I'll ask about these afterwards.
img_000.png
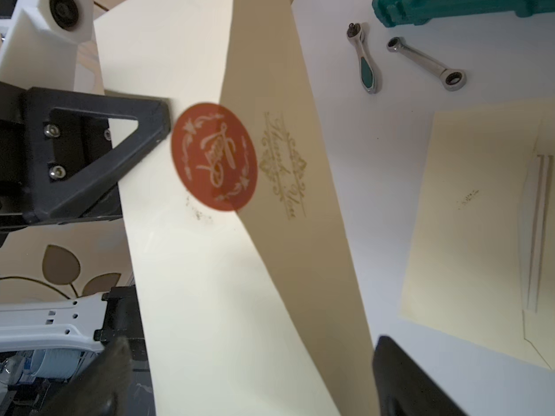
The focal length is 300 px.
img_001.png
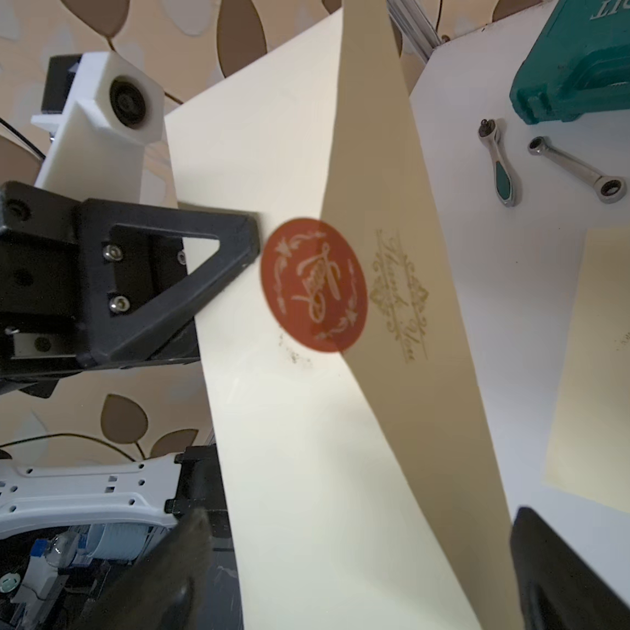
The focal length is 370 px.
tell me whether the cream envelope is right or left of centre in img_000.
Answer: right
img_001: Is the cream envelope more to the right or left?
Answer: right
